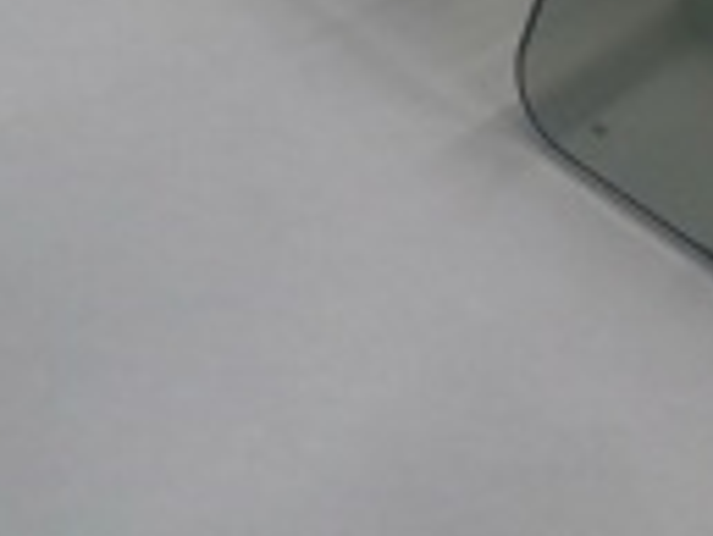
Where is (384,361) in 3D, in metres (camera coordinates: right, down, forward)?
(0.004, 0.013, 0.171)

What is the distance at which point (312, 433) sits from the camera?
0.16 m

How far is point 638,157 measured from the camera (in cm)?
20.8

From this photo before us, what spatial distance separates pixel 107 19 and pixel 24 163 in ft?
0.13

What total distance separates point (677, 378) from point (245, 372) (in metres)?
0.07

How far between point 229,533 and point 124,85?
8.5cm

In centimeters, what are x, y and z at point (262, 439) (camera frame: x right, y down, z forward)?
(-1.2, 2.2, 15.7)

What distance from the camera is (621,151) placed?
0.21m

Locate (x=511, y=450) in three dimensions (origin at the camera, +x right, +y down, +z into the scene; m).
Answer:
(0.021, 0.024, 0.165)

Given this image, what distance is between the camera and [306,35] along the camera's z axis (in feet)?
0.72

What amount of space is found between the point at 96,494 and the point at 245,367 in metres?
0.03

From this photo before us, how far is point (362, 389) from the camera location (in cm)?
16.7

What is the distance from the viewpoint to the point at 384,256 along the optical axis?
0.19 metres

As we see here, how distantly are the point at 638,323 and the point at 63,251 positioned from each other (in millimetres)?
88

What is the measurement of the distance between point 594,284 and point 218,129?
0.217ft

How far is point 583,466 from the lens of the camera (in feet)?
0.55

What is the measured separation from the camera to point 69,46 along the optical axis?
203 mm

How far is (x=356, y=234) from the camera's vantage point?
7.40 inches
